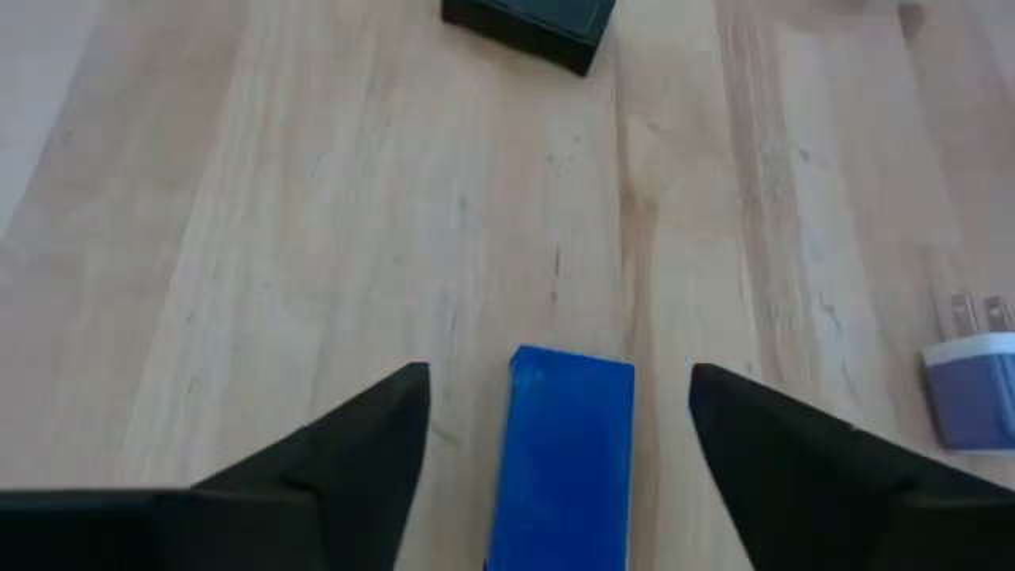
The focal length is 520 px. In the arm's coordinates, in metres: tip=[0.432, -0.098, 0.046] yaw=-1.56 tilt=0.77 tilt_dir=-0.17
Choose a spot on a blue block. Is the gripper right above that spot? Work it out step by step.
Blue block: pixel (565, 460)
Going straight down, the gripper lands at: (530, 406)
Offset right in the image ≈ 0.010 m
Offset up in the image ≈ -0.014 m
Image right, in the arm's axes = (cos(yaw), sin(yaw)) = (cos(-1.56), sin(-1.56)) = (0.011, -1.000)
Image up, in the arm's axes = (-sin(yaw), cos(yaw)) = (1.000, 0.011)
Move = offset right * image right + offset up * image up = 0.010 * (0.011, -1.000) + (-0.014) * (1.000, 0.011) = (-0.014, -0.010) m
Target = tip + move = (0.432, -0.098) + (-0.014, -0.010) = (0.418, -0.108) m
Distance to move = sqrt((-0.014)^2 + (-0.010)^2) = 0.017 m
Lined up (within 0.02 m)? 0.017 < 0.02, so yes
